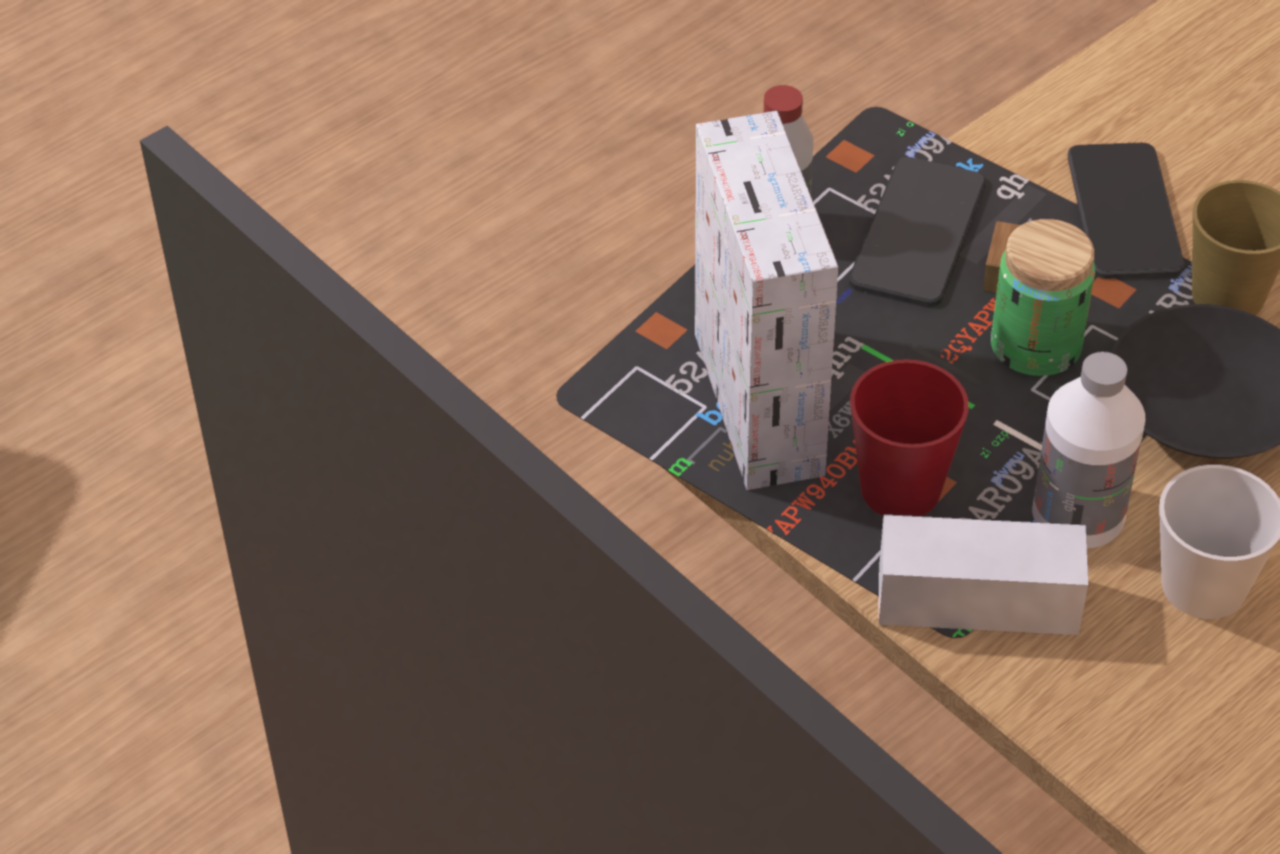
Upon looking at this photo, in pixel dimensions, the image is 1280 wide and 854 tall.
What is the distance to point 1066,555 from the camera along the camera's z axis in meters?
1.792

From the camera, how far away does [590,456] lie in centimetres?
284.5

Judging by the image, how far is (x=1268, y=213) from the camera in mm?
2000

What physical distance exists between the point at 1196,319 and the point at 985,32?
4.557 feet

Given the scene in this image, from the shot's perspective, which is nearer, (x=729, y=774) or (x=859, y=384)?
(x=729, y=774)

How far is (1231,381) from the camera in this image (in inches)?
77.53

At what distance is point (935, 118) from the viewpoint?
320.1 cm

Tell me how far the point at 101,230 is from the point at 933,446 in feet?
5.091

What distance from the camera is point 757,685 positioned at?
1266 mm

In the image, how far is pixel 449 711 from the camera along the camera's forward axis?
163.5cm

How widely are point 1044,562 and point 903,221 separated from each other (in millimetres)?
397

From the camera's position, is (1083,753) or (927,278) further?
(927,278)

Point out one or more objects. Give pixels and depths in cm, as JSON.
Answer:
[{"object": "box", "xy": [763, 298], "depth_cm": 175.9}, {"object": "cup", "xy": [1215, 527], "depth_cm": 184.6}]

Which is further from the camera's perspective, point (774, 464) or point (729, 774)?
point (774, 464)

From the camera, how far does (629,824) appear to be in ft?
4.904

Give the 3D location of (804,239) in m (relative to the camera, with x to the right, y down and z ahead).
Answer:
(0.112, -0.128, 1.769)

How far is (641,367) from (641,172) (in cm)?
118.1

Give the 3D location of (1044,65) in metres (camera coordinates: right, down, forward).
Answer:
(0.509, -0.455, 3.263)
